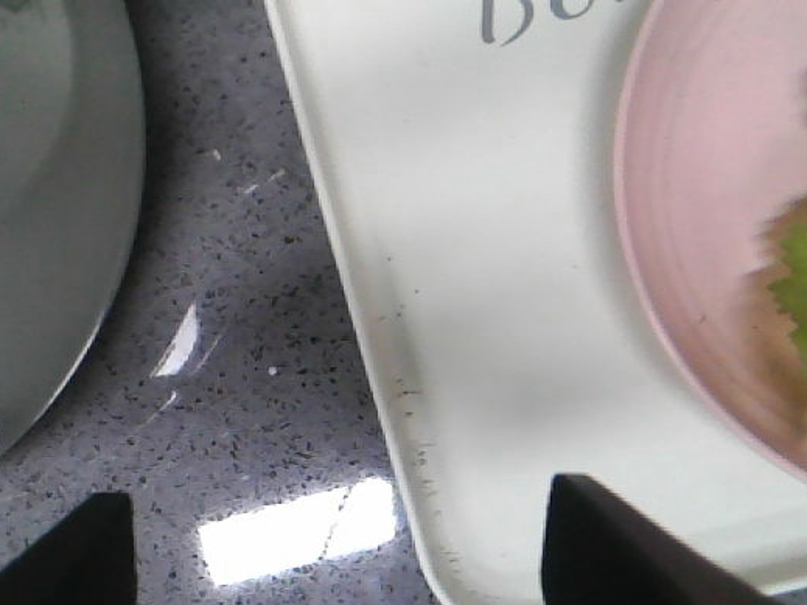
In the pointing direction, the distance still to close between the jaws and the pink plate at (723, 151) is 14.1cm.
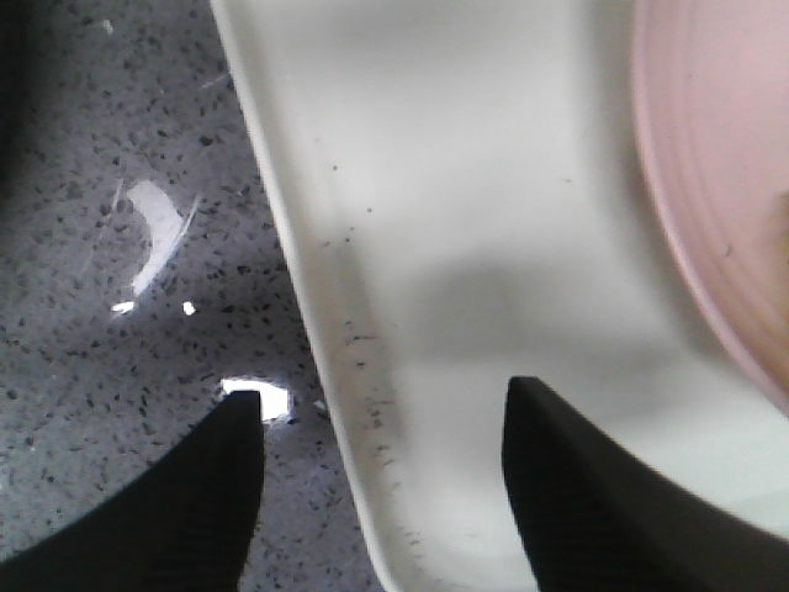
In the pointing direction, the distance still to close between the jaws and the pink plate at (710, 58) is 5.5cm.
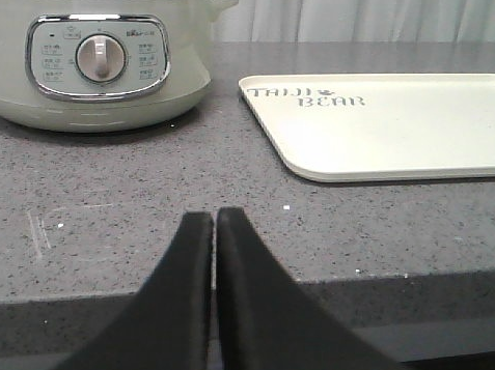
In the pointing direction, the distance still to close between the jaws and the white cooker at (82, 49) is 31.5cm.
